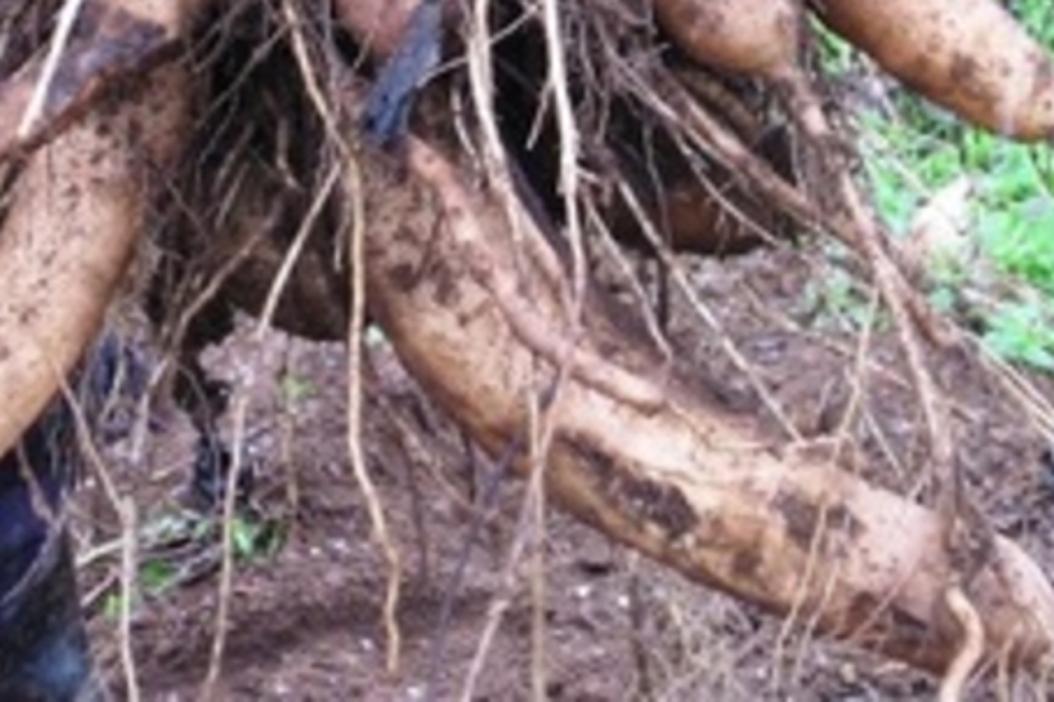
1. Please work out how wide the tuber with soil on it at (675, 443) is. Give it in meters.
0.07
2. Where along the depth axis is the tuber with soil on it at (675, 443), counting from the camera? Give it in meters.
1.83
